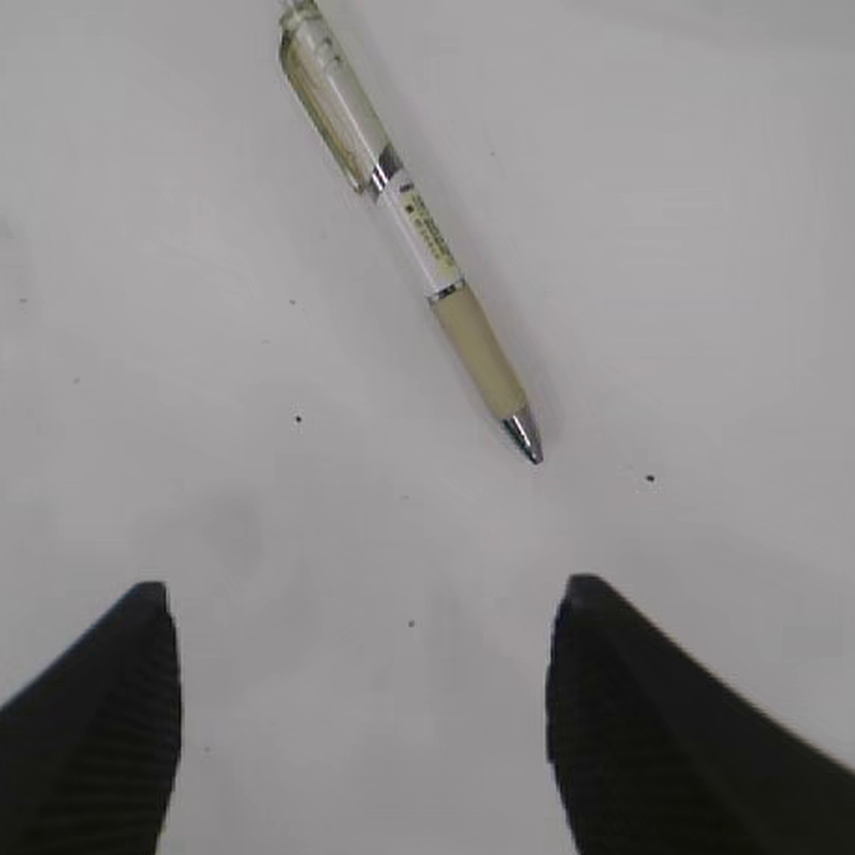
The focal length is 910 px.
For the fingertips to be even with the cream-barrelled pen, the arm must advance 6.1 inches.
For the fingertips to be even with the beige grip, the arm must advance 5.3 inches.
The side offset from the fingertips to the cream-barrelled pen works out to 0.3 inches to the left.
The arm's lateral step to align the jaws with the beige grip is 1.2 inches to the right.
